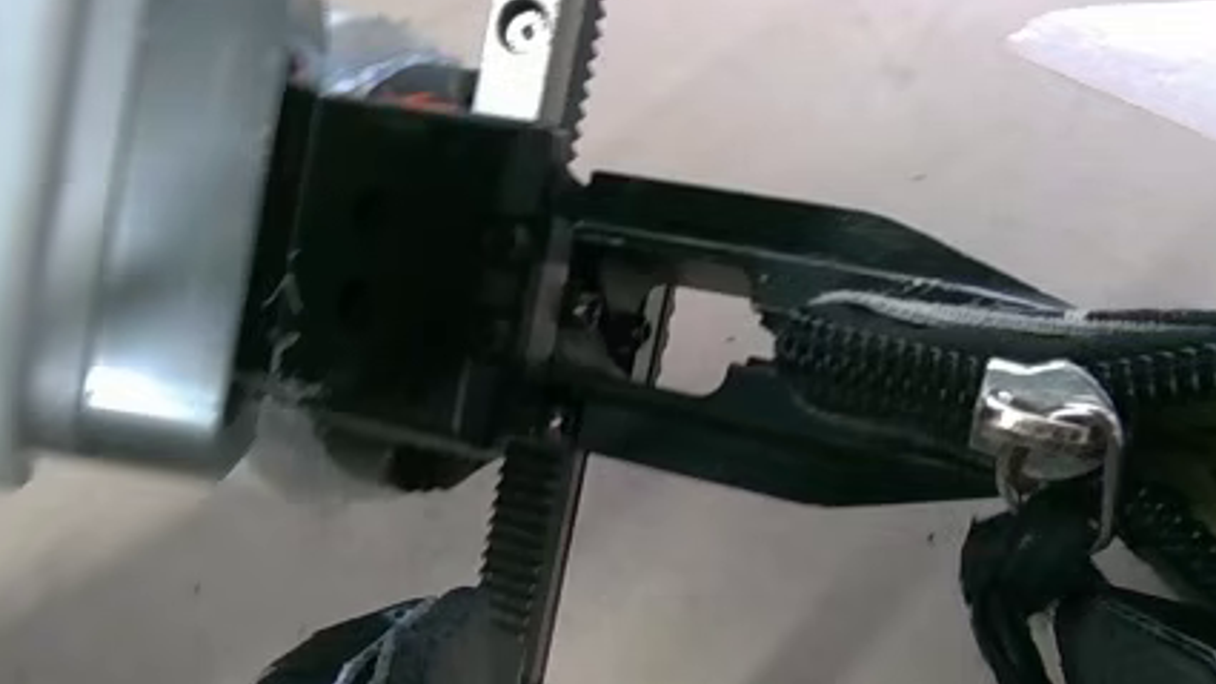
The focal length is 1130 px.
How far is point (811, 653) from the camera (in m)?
0.19
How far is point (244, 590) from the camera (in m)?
0.25
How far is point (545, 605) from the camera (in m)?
0.15
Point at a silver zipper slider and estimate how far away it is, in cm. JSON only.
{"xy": [1048, 424], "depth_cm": 8.8}
